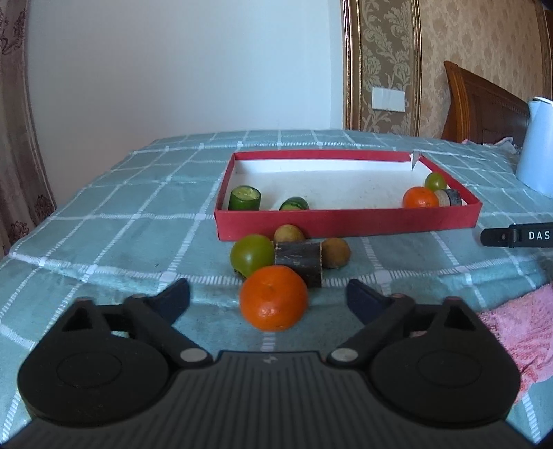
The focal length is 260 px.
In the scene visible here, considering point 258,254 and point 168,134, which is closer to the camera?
point 258,254

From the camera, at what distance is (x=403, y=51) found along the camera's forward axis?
31.30 inches

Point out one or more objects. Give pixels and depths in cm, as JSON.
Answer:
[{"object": "checked counter", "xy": [121, 225], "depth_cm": 28.6}, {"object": "red tray", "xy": [346, 224], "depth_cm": 23.9}]

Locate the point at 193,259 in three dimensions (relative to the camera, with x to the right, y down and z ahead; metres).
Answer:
(-0.070, 0.037, 0.229)

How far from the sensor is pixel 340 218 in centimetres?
23.4

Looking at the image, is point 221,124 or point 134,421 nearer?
point 134,421

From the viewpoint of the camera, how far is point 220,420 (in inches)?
1.54

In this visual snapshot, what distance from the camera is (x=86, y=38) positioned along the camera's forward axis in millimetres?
579

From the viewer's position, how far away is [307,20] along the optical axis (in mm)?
755

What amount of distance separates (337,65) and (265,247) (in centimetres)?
90.6

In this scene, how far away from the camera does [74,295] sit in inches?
6.99

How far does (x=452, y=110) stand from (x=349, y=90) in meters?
0.627

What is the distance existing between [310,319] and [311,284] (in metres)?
0.026

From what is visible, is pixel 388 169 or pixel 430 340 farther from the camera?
pixel 388 169

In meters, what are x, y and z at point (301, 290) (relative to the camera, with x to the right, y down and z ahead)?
(0.020, 0.045, 0.157)

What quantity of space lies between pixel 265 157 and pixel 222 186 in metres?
0.134

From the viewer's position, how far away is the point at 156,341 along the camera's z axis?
0.066 meters

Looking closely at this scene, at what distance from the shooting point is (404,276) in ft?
0.644
